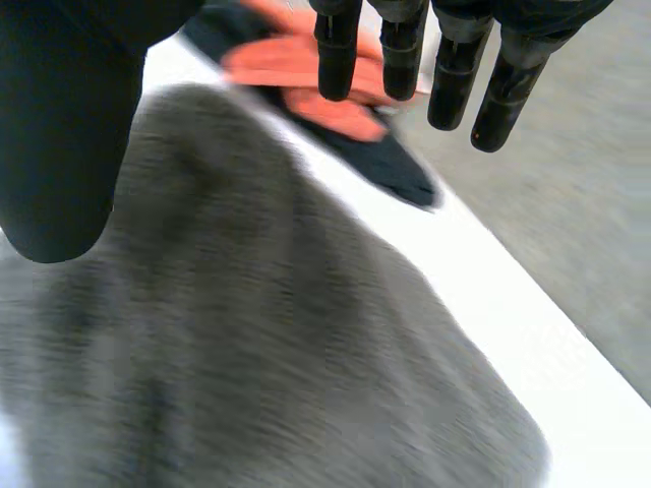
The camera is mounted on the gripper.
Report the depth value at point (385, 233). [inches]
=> Roughly 14.9 inches.
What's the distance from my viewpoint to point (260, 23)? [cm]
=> Around 45.4 centimetres.
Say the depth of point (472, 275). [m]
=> Point (472, 275) sits about 0.451 metres away.
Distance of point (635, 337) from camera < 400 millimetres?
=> No
